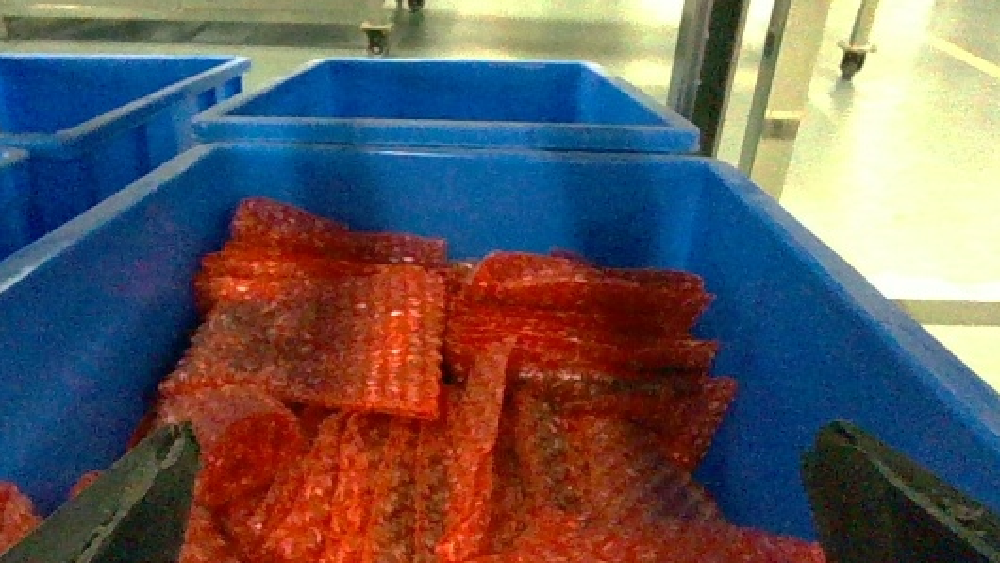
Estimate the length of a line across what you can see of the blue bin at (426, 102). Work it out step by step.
Real size ≈ 35.2 cm
Edges: (233, 98), (665, 108)
Size in pixels = √((665 - 233)² + (108 - 98)²) = 432 px
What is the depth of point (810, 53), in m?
0.715
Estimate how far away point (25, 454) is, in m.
0.291
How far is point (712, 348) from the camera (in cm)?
41.2
